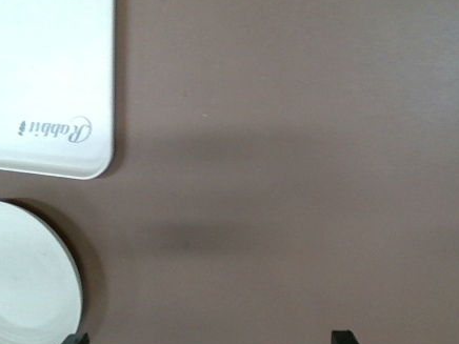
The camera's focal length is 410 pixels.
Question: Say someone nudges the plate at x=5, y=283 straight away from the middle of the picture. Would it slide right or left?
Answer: left

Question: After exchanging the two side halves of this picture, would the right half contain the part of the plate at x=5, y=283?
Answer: yes

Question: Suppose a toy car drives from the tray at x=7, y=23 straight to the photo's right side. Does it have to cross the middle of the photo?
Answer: yes

